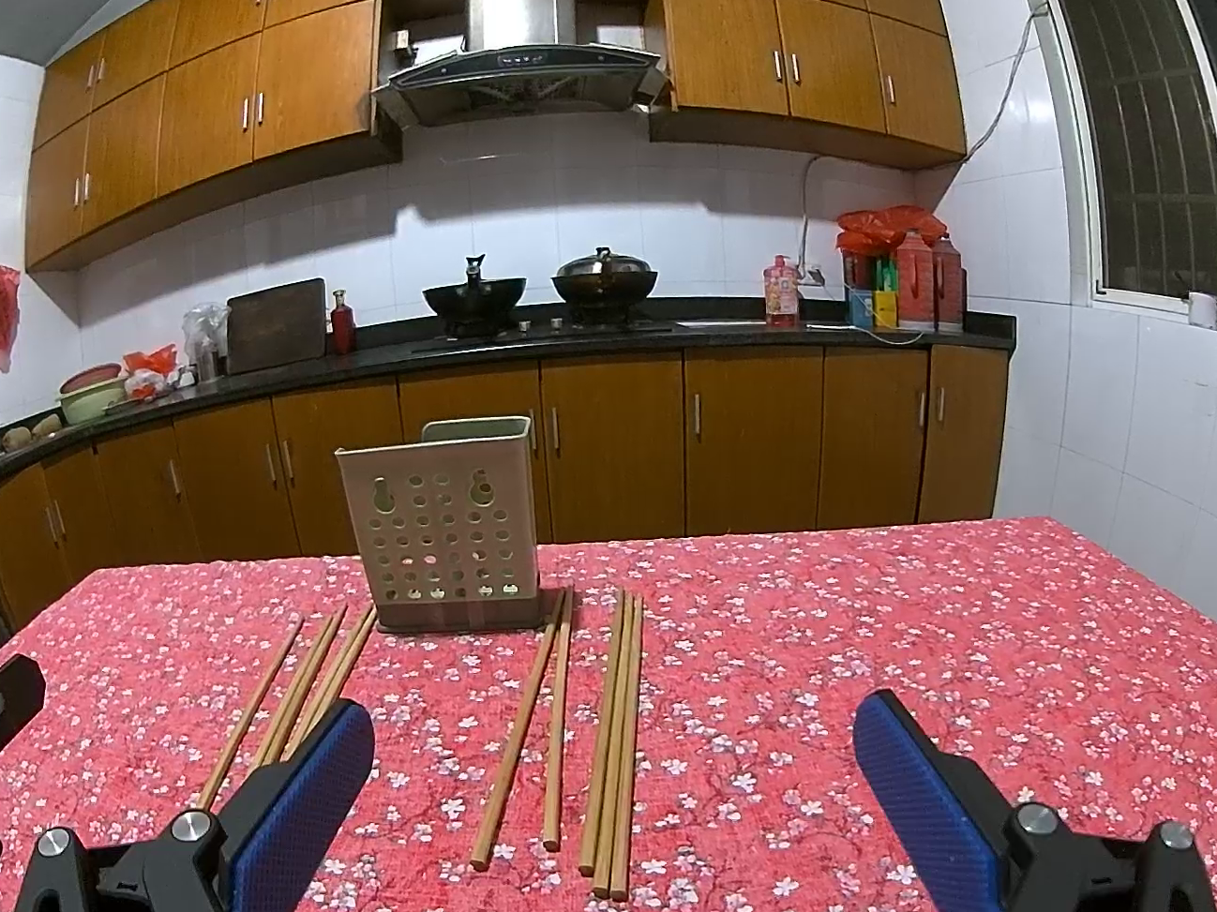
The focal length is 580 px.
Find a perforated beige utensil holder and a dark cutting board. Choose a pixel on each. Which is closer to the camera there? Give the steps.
Perforated beige utensil holder: at (441, 511), depth ≈ 38.6 cm
Dark cutting board: at (275, 324), depth ≈ 176.6 cm
Compare the depths: 38.6 < 176.6
Answer: perforated beige utensil holder
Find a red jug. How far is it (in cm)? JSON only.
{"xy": [915, 257], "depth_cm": 163.1}
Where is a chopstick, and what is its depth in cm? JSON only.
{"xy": [550, 629], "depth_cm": 41.1}
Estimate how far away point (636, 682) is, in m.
0.358
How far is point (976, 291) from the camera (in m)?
1.697
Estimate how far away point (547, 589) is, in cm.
48.0
